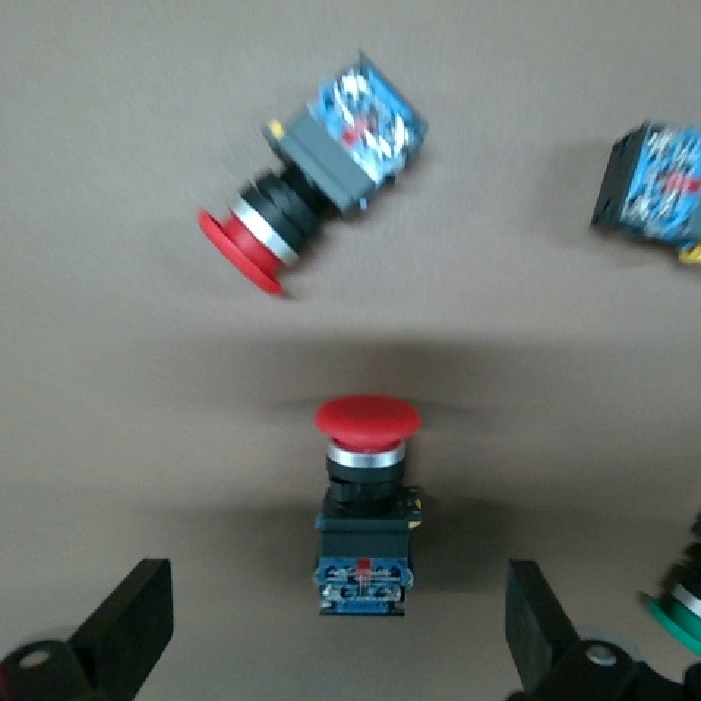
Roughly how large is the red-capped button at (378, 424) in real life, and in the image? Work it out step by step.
Physical size ≈ 3.7 cm
Endpoints: (316, 424), (420, 424)
Size in pixels = 420 - 316 = 104 px
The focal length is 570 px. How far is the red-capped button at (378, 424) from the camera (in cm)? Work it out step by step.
Distance from the camera = focal length * physical size / size in pixels = 570 * 3.7 / 104 = 20.3 cm
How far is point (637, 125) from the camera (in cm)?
20.9
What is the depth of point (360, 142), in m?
0.182
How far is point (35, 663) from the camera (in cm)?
10.1
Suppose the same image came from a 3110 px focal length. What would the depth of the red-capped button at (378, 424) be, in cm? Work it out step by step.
Distance from the camera = focal length * physical size / size in pixels = 3110 * 3.7 / 104 = 110.6 cm
